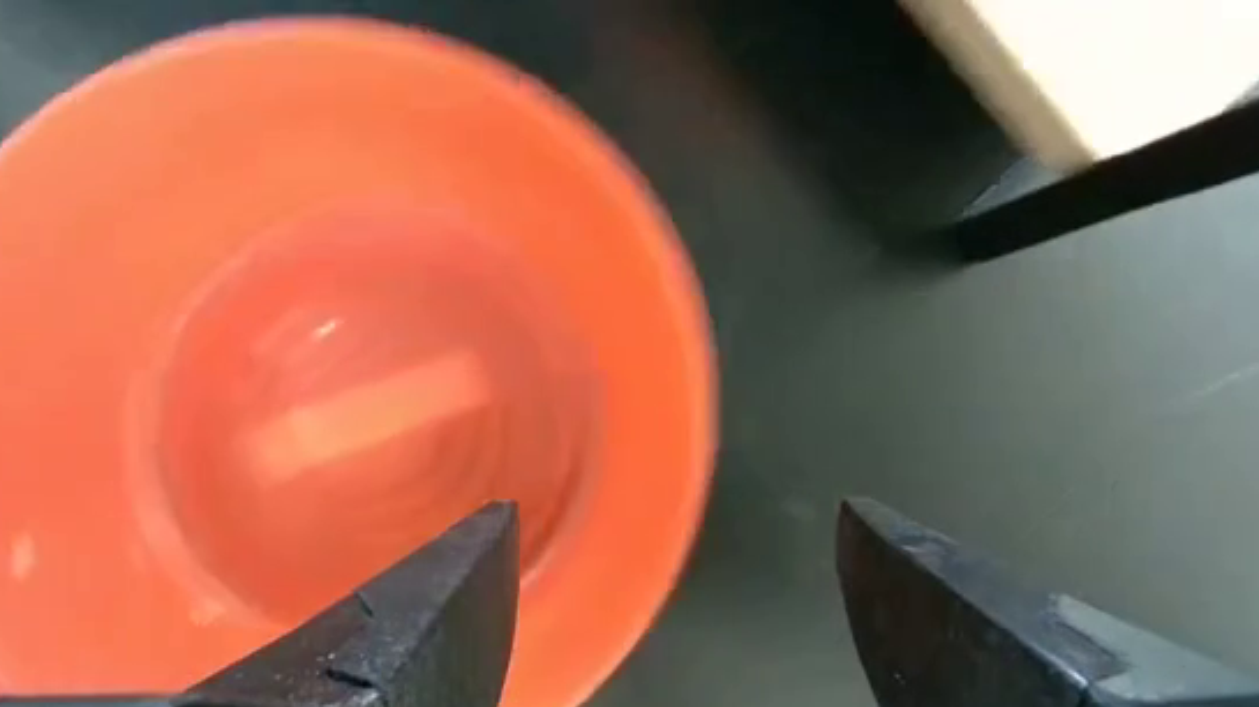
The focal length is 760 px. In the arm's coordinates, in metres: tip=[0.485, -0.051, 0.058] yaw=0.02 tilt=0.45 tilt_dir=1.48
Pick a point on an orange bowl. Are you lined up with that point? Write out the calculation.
Orange bowl: at (299, 315)
Where the gripper would land: (689, 536)
Gap right in the picture: about -0.074 m
Gap up in the picture: about 0.041 m
Picture right, in the arm's axes = (cos(yaw), sin(yaw)) = (cos(0.02), sin(0.02)) = (1.000, 0.020)
Picture up, in the arm's axes = (-sin(yaw), cos(yaw)) = (-0.020, 1.000)
Move = gap right * picture right + gap up * picture up = -0.074 * (1.000, 0.020) + 0.041 * (-0.020, 1.000) = (-0.075, 0.040) m
Goal = tip + move = (0.485, -0.051) + (-0.075, 0.040) = (0.410, -0.011) m
Length of the move = sqrt((-0.075)^2 + 0.040^2) = 0.085 m
Lined up (within 0.02 m)? 0.085 >= 0.02, so no
